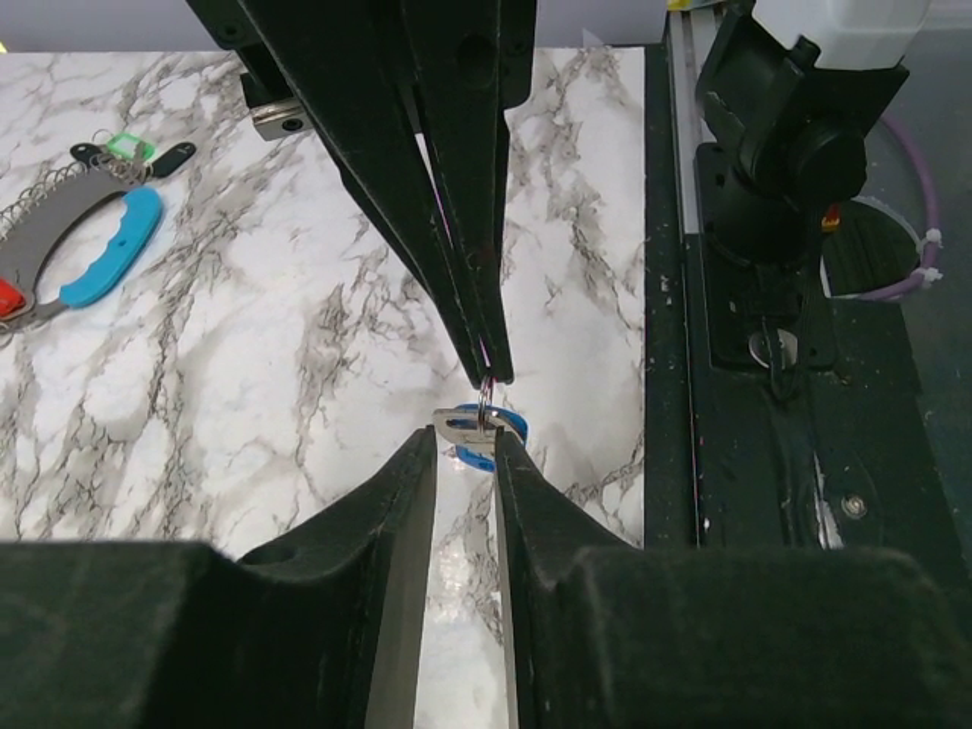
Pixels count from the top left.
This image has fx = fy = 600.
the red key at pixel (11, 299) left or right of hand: left
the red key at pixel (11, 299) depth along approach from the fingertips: 0.229 meters
